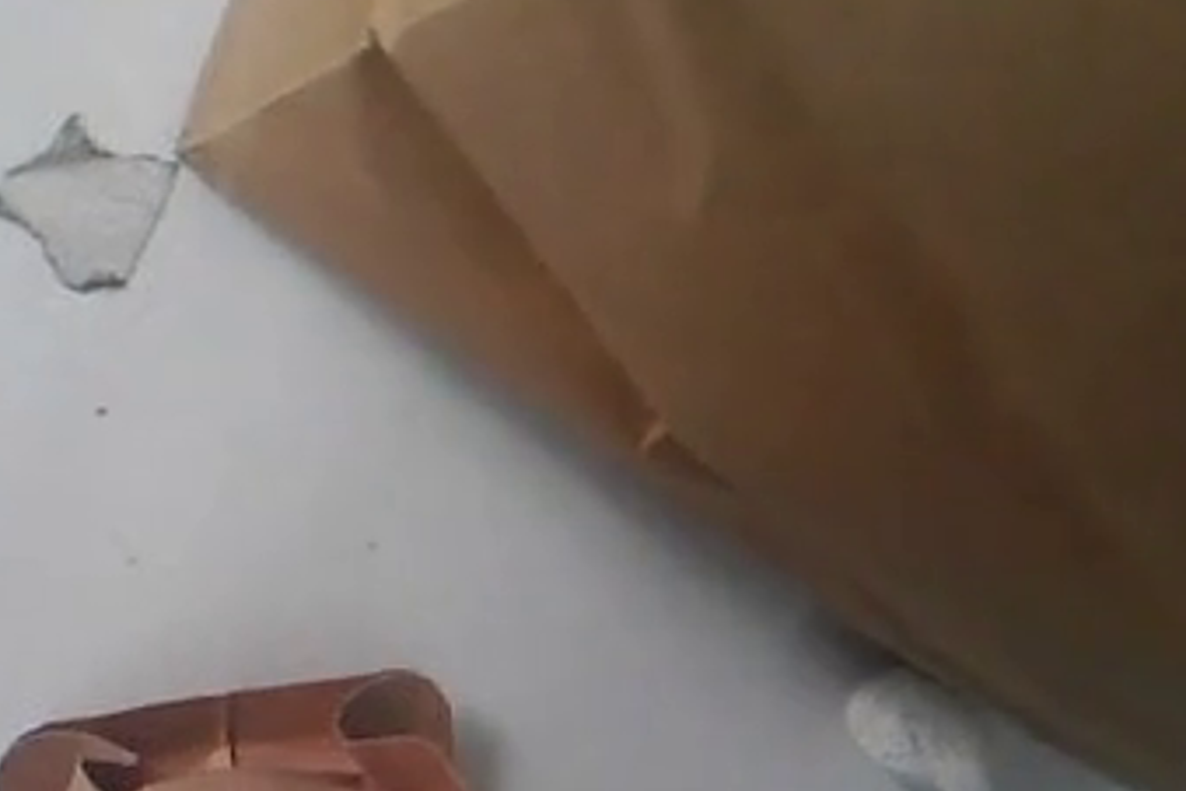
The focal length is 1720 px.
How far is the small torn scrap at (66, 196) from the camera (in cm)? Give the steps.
Physical size: about 2.0 cm
Opposite edges: (11, 169), (149, 238)
Apparent size = sqrt((149 - 11)^2 + (238 - 169)^2) = 154 px
Depth = focal length * physical size / apparent size = 1720 * 2.0 / 154 = 22.3 cm
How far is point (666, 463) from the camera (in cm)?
19.4
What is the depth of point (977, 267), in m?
0.11
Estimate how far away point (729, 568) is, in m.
0.26
